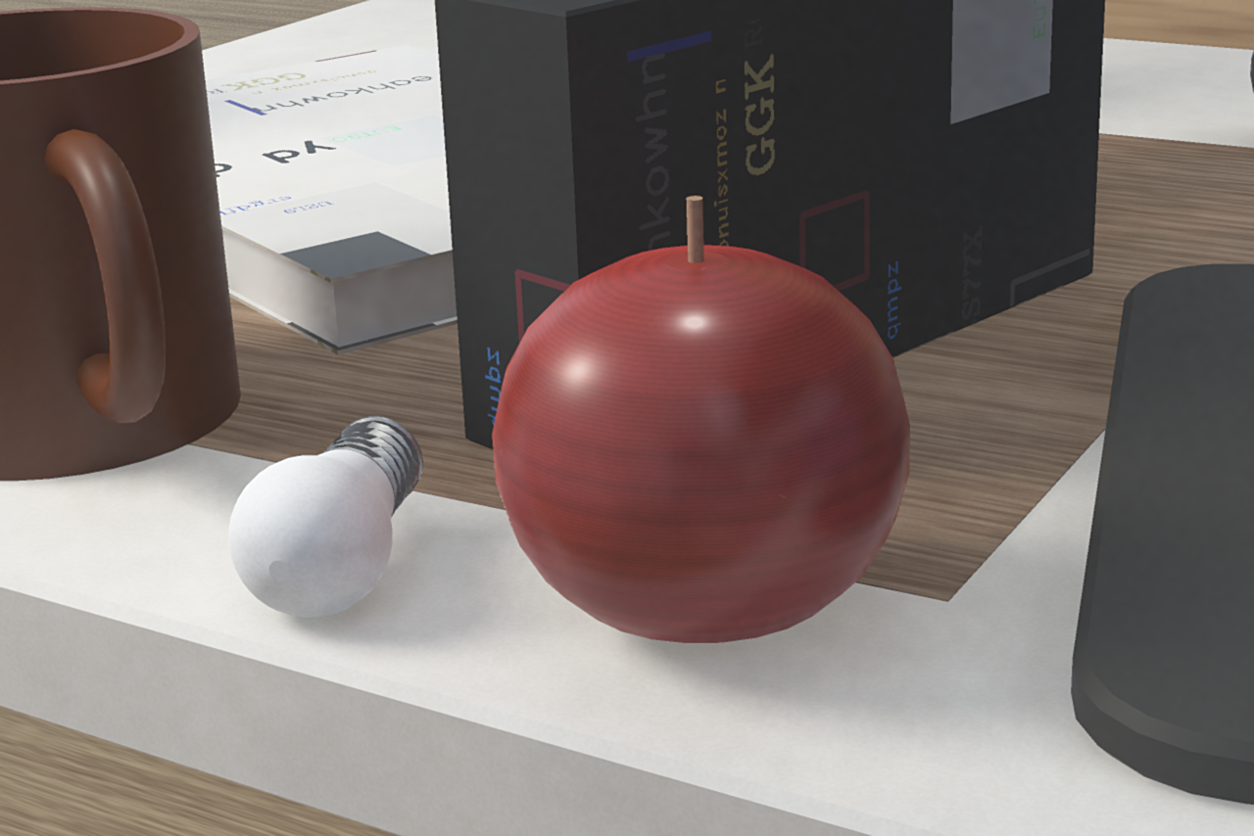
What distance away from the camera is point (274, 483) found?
35.3 cm

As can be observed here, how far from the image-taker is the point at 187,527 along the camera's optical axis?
40.0cm

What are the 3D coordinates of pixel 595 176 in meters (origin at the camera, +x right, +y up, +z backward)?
(-0.006, 0.044, -0.390)

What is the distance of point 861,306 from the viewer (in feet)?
1.49

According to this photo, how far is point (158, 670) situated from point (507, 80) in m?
0.12

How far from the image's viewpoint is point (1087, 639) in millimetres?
325

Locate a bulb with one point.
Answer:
(324, 520)

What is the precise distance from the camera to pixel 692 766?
31.5 cm

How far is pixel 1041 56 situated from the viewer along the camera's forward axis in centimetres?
47.9

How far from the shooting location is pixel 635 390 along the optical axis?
1.040 ft

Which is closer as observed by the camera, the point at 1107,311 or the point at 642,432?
the point at 642,432

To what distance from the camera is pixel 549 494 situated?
1.067 ft

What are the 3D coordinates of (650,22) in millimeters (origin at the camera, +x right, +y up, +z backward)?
(4, 72, -390)

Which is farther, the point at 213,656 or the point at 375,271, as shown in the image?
the point at 375,271

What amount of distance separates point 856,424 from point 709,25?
0.361 ft

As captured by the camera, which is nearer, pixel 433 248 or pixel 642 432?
pixel 642 432

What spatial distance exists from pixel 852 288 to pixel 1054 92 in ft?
0.25

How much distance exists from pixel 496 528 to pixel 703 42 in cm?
9.9
